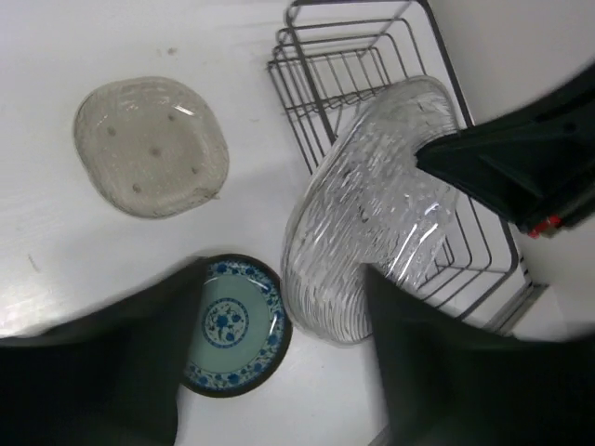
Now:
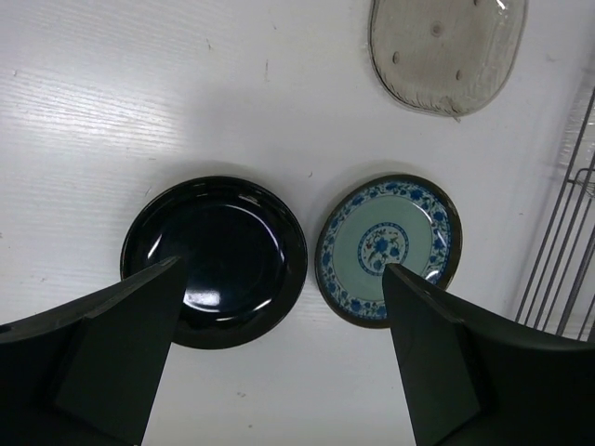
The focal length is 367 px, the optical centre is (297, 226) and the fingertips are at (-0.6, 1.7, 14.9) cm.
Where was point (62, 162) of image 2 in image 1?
out of view
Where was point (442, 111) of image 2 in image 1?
[198, 202]
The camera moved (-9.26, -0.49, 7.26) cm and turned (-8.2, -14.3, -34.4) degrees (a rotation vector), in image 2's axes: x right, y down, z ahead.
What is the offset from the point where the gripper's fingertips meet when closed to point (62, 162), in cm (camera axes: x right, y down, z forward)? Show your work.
In image 1: out of view, so can't triangulate
Depth ≈ 26.6 cm
Right of the camera ≈ -17.3 cm
Down from the camera ≈ -4.7 cm
Offset = (right, down, depth) − fingertips = (-17.3, -4.7, 26.6) − (-0.6, 1.7, 14.9) = (-16.7, -6.4, 11.7) cm
If I closed now, would that point be between the fingertips? no
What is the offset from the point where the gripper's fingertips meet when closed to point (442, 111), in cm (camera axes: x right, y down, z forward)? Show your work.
In image 1: (198, 202)
Lens distortion: small
With the camera's turn undone = (198, 202) rotated by (8.2, 14.3, 34.4) degrees = (331, 127)
Parallax in x = 331 − 442 = -111 px
Pixels from centre = 331 − 297 = 34 px
Depth = (focal length × move right − pixels from centre × move ahead) ÷ parallax = (367 × (-9.26) − 34 × 7.26) ÷ (-111) = (-3398.42 − 246.84) ÷ (-111) = -3645.26 ÷ (-111) = 32.8 cm
Right of the camera ≈ 13.1 cm
Down from the camera ≈ -10.5 cm
Offset = (right, down, depth) − fingertips = (13.1, -10.5, 32.8) − (-0.6, 1.7, 14.9) = (13.7, -12.2, 17.9) cm
If I closed now, would that point be between the fingertips? no
